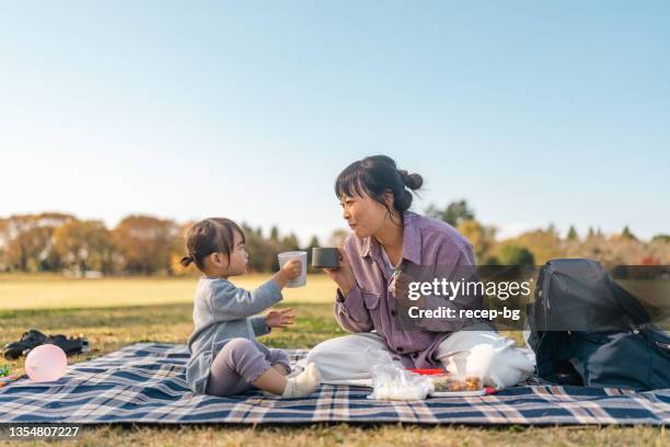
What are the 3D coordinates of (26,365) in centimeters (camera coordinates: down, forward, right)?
(102, 455, -221)

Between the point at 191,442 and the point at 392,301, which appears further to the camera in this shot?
the point at 392,301

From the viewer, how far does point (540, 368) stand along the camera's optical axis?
467 cm

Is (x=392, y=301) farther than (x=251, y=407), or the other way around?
(x=392, y=301)

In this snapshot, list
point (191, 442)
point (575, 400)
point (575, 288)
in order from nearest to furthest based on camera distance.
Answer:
point (191, 442)
point (575, 400)
point (575, 288)

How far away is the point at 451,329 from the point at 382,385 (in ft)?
2.58

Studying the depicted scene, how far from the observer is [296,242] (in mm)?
30891

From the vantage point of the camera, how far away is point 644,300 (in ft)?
14.4

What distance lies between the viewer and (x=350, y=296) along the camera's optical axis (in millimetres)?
4613

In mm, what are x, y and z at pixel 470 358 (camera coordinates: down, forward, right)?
(900, 4215, 900)

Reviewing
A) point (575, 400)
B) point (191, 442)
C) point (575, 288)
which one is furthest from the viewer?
point (575, 288)

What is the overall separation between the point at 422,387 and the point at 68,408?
211 centimetres

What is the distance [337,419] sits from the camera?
334 cm

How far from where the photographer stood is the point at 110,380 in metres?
4.50

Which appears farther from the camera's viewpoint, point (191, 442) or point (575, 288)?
point (575, 288)

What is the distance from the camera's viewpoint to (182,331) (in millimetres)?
8773

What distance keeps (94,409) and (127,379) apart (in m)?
0.88

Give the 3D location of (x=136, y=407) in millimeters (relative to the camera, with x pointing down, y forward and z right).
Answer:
(1093, 3773, -1184)

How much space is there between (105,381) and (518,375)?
287 centimetres

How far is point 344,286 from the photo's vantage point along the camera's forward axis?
181 inches

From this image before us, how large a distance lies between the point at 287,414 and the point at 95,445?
981mm

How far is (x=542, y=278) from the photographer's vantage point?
4629 millimetres

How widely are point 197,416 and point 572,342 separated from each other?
270cm
